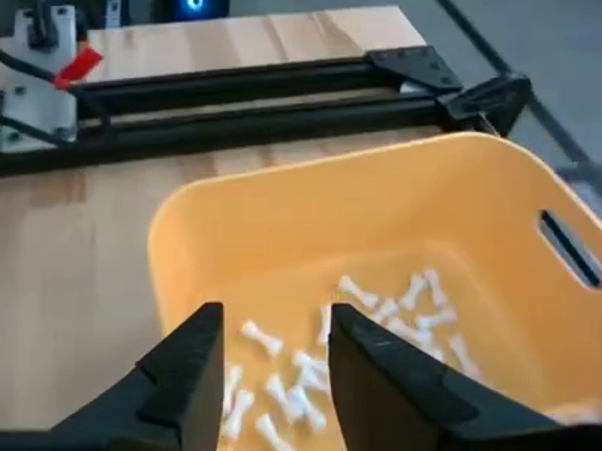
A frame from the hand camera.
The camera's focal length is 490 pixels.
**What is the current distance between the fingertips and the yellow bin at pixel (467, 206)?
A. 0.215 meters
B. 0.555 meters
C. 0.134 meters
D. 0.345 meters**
A. 0.215 meters

